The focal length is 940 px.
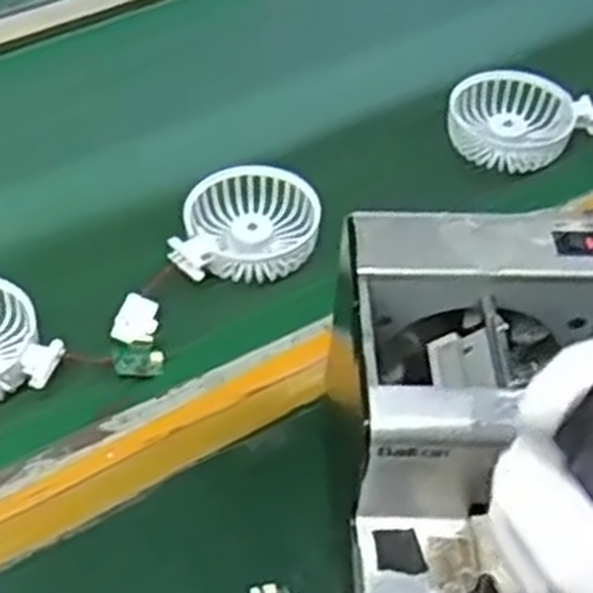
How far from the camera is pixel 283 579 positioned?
482 mm

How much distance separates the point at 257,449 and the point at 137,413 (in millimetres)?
73

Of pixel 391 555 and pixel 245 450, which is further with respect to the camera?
pixel 245 450

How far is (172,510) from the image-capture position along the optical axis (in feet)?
1.657

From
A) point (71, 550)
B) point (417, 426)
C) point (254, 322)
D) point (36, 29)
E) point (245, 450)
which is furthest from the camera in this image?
point (36, 29)

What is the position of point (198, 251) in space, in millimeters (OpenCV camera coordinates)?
(-63, -29, 597)

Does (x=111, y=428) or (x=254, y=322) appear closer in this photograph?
(x=111, y=428)

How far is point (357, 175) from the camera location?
2.811 ft

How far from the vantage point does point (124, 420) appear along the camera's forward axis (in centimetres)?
53.9

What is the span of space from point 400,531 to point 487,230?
14.0 cm

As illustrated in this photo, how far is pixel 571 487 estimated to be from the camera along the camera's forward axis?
24.2 centimetres

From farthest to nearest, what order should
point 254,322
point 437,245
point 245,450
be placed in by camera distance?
point 254,322 > point 245,450 > point 437,245

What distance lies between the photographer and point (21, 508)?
1.641 feet

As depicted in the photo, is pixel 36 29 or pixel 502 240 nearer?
pixel 502 240

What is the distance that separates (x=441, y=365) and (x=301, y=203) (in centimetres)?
22.9

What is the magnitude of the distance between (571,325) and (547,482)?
21.7 centimetres

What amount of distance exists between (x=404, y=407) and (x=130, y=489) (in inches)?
7.92

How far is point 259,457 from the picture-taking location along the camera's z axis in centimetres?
53.0

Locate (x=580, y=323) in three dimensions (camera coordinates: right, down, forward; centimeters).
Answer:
(13.1, 1.3, 44.8)

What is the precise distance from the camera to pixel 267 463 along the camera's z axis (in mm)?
528

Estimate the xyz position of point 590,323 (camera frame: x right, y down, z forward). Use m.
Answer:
(0.135, 0.013, 0.448)

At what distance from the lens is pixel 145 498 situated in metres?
0.508

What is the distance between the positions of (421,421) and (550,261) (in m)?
0.104
